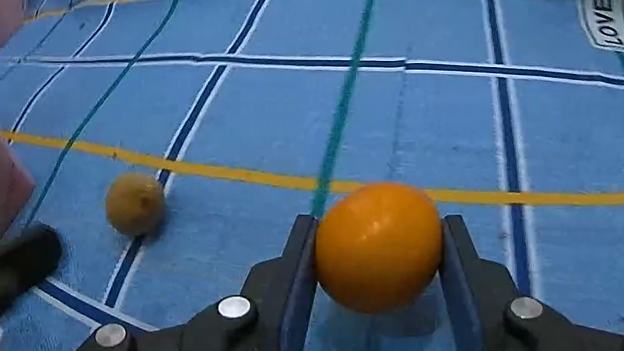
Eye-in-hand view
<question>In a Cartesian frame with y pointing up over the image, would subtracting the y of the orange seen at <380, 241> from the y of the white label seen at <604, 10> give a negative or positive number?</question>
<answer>positive</answer>
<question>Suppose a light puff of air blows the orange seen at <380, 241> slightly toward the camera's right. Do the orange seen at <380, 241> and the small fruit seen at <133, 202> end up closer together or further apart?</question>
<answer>further apart</answer>
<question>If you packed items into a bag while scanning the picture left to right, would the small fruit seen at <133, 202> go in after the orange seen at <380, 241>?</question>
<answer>no</answer>
